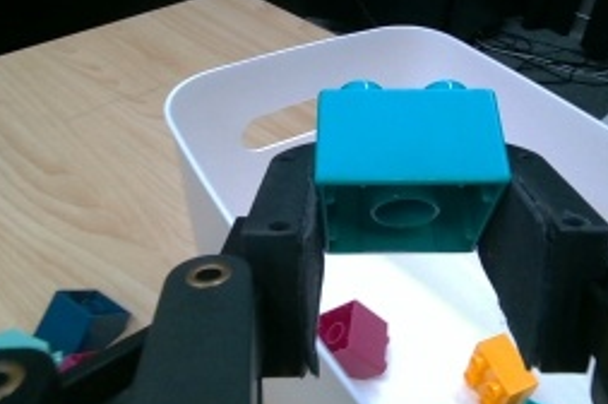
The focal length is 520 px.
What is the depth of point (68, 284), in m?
0.33
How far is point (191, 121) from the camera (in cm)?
26.4
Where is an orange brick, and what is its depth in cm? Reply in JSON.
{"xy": [501, 373], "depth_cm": 27.5}
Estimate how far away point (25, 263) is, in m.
0.34
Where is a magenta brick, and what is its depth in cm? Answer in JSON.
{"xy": [354, 335], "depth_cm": 28.0}
